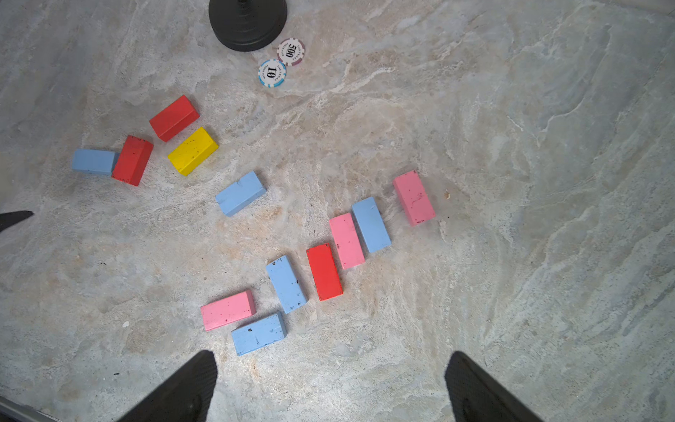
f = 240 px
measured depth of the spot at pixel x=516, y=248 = 0.300m
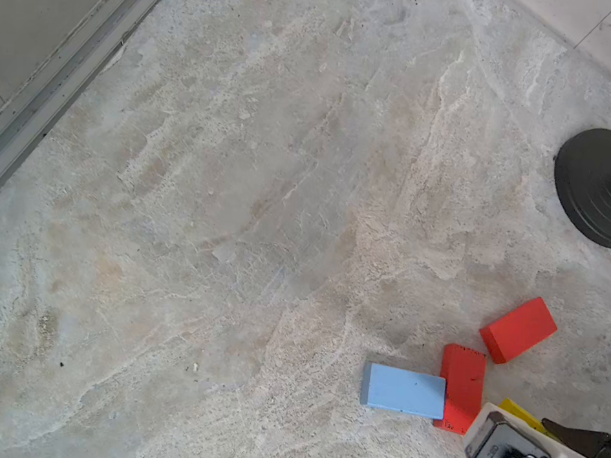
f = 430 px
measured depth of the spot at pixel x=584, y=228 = 0.381m
